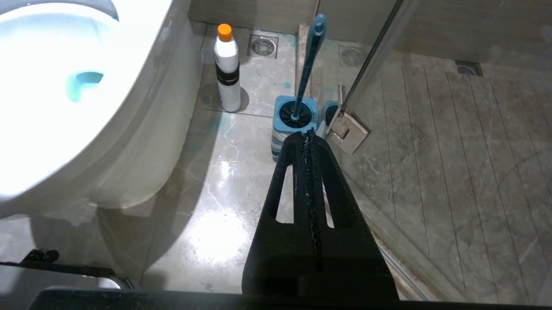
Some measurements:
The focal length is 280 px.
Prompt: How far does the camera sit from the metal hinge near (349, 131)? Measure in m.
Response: 0.496 m

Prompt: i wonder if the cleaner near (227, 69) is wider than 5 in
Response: nope

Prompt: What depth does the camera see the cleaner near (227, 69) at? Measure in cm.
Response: 68.1 cm

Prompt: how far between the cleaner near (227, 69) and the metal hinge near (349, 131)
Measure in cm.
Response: 35.4 cm

